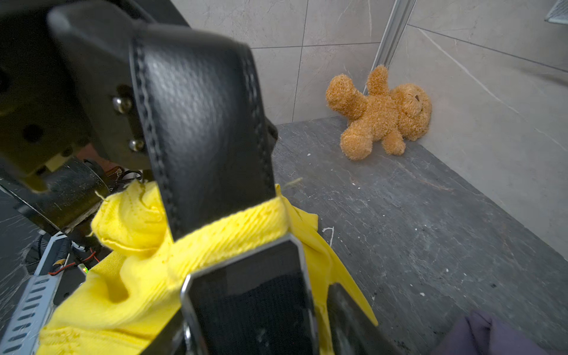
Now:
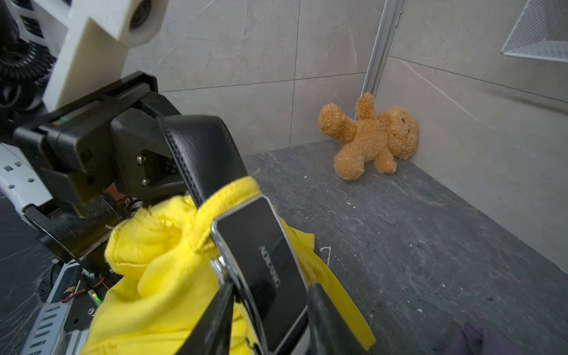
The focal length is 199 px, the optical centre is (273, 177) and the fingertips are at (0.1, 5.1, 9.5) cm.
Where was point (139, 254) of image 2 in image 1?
[128, 237]
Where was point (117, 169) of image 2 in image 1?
[87, 120]
